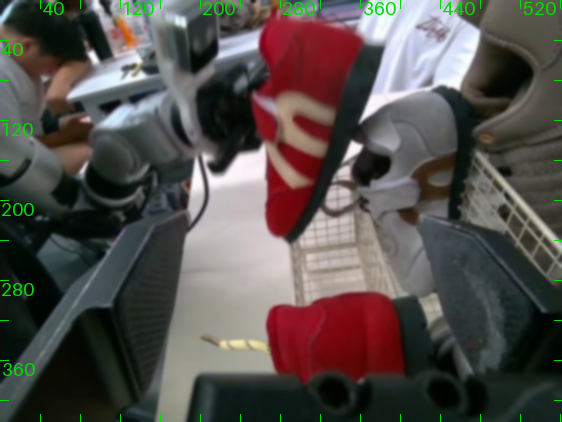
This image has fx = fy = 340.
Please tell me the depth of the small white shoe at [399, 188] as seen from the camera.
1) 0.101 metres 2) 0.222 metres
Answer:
2)
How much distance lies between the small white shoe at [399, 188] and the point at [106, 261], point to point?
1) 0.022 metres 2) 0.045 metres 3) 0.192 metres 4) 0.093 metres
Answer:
3)
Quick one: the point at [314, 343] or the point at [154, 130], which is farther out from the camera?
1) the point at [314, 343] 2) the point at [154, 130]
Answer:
2)
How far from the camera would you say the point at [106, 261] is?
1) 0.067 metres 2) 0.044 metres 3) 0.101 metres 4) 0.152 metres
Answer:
1)
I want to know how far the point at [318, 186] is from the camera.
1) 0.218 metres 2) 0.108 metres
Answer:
1)
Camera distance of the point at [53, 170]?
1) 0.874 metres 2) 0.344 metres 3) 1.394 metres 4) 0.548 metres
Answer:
2)
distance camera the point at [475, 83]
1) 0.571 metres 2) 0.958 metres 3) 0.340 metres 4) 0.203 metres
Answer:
4)
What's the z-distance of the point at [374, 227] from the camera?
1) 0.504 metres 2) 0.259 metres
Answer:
2)
